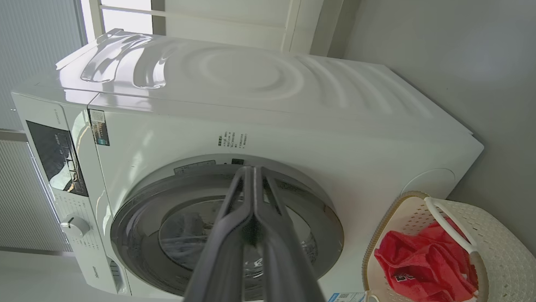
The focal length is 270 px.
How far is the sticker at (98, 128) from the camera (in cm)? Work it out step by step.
Real span ≈ 6.3 cm
Endpoints: (95, 109), (102, 144)
Span in pixels = sqrt((102 - 95)^2 + (144 - 109)^2) = 36 px
Distance = focal length * real span / span in pixels = 270 * 6.3 / 36 = 47.2 cm
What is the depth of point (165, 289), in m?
0.692
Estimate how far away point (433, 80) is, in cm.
67.1
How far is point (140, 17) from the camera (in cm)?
136.8
